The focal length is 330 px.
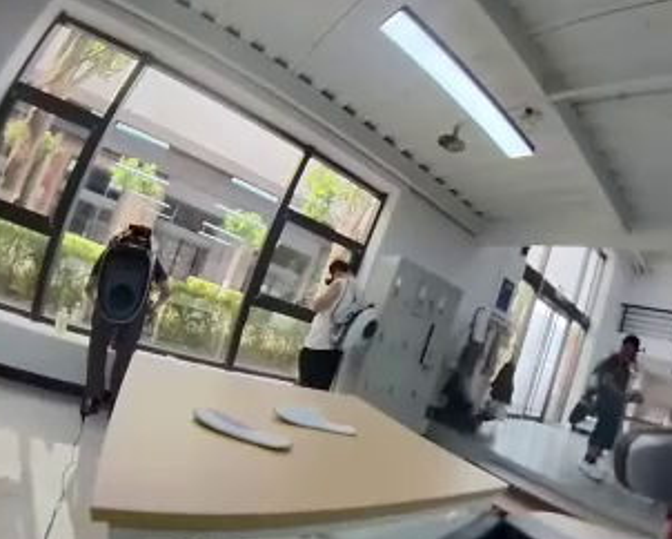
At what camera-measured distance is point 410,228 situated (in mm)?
3578

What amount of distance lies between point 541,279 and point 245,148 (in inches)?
176.13

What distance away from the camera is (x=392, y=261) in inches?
121.89

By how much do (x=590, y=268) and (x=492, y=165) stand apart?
3847 millimetres

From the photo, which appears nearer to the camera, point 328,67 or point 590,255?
point 328,67

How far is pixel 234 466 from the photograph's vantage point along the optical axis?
2.087ft

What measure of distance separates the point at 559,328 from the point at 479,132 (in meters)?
4.078

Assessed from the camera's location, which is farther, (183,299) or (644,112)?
(183,299)

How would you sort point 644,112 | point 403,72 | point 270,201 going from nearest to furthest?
point 644,112 → point 403,72 → point 270,201

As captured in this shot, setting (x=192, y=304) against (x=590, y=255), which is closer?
(x=192, y=304)

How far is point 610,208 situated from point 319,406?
8.258ft

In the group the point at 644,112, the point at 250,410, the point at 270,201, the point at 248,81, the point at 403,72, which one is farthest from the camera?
the point at 270,201

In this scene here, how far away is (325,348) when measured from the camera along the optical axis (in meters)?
2.723

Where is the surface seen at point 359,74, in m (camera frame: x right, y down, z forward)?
(0.083, -1.490, 2.569)

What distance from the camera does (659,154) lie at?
1522mm

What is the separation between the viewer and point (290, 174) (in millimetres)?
3399

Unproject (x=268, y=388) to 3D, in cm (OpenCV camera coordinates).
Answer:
(-29.0, 45.8, 135.5)

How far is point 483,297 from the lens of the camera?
13.219ft

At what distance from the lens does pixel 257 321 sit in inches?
128.78

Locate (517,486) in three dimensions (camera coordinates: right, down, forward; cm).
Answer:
(138.8, 182.4, 210.5)

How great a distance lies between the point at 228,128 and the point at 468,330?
3289 mm

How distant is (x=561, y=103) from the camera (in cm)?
164.6

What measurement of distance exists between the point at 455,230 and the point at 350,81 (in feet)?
6.591
